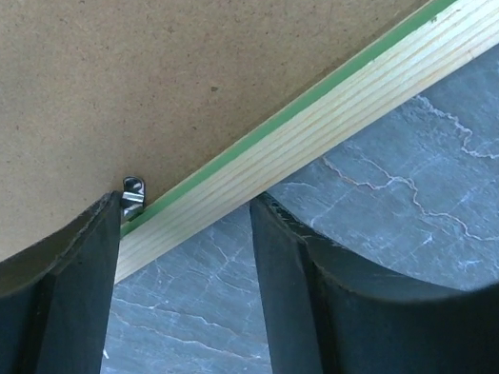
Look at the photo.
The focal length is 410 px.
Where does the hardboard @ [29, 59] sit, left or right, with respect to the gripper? left
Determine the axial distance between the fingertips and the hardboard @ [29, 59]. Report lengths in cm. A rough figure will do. 2
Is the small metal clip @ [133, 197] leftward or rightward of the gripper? left
